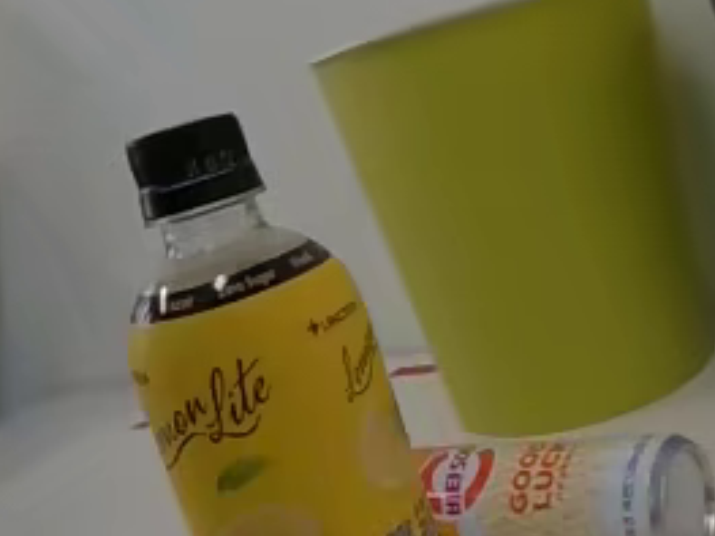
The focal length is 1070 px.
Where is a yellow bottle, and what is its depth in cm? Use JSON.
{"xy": [265, 387], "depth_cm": 26.1}
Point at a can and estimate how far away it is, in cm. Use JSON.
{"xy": [659, 510], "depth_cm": 37.6}
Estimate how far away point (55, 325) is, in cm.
107.6
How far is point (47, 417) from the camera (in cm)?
102.2
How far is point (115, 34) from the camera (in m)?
0.900
